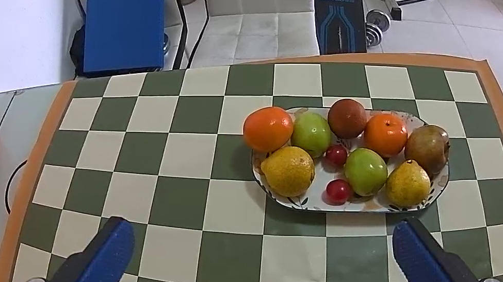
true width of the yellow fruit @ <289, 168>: 6.0 cm
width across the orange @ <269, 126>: 6.3 cm
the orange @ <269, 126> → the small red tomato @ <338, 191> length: 11.8 cm
